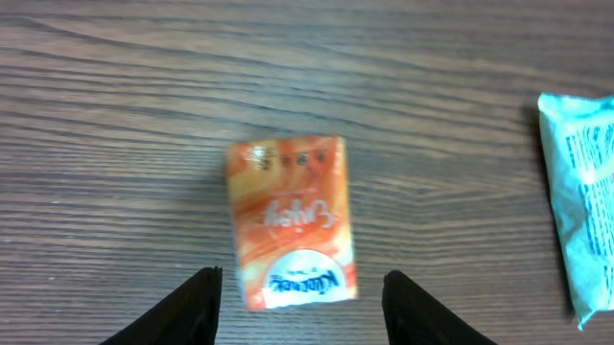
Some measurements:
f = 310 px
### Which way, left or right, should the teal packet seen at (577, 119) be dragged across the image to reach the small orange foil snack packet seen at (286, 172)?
left

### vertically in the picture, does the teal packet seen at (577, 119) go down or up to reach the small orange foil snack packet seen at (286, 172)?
down

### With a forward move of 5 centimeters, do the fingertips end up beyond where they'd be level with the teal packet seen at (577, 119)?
no

